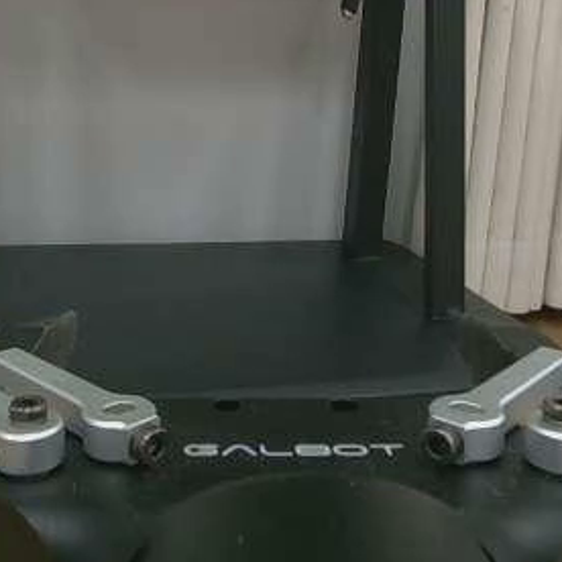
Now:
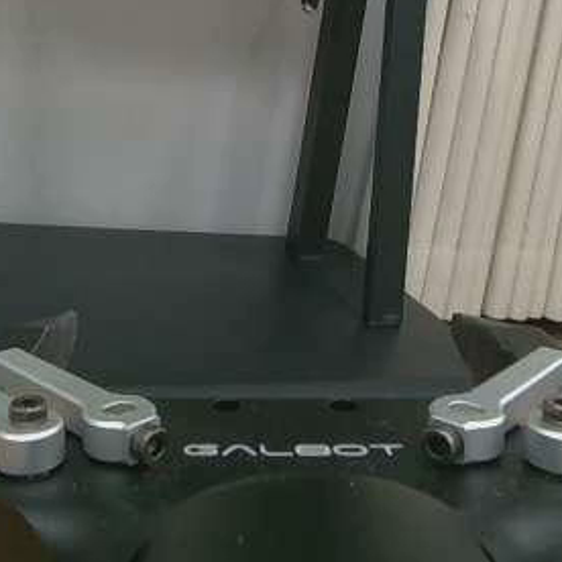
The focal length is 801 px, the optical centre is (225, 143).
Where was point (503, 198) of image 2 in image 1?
[557, 188]
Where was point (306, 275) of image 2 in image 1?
[365, 277]
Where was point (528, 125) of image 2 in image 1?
out of view
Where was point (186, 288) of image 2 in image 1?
[248, 296]
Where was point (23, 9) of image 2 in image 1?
[71, 37]
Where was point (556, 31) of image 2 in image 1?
out of view
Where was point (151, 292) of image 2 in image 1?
[215, 302]
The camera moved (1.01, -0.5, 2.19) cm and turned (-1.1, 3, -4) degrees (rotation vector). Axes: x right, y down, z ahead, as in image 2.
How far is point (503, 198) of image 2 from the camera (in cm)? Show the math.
In image 1: (557, 188)
Lens distortion: small
With the camera's turn undone = (557, 188) rotated by (1.1, -3, 4) degrees = (505, 193)
Shift in y = 193 - 198 = -5 px, too small to triangulate
Depth ≈ 106.7 cm
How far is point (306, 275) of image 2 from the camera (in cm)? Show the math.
In image 1: (365, 277)
Lens distortion: small
With the camera's turn undone = (365, 277) rotated by (1.1, -3, 4) degrees = (313, 268)
Shift in x = 313 - 306 = 7 px, too small to triangulate
Depth ≈ 97.6 cm
